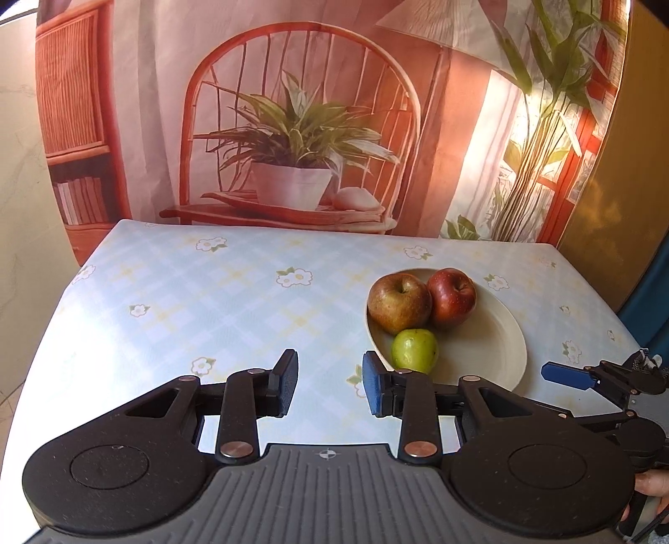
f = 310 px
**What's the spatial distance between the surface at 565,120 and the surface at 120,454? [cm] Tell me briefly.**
Approximately 79.2 cm.

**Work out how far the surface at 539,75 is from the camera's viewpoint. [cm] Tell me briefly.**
About 40.5 cm.

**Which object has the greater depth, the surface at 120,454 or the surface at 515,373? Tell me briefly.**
The surface at 515,373 is the farther one.

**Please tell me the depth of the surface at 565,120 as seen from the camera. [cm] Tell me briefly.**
I'd estimate 46.0 cm.

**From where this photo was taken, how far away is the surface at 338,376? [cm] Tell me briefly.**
I'd estimate 28.7 cm.

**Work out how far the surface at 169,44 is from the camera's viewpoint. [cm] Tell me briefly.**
Roughly 33.1 cm.

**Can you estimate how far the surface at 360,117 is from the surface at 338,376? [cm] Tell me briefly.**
Around 39.9 cm, point to point.

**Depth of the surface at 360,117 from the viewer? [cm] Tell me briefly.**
46.0 cm or so.

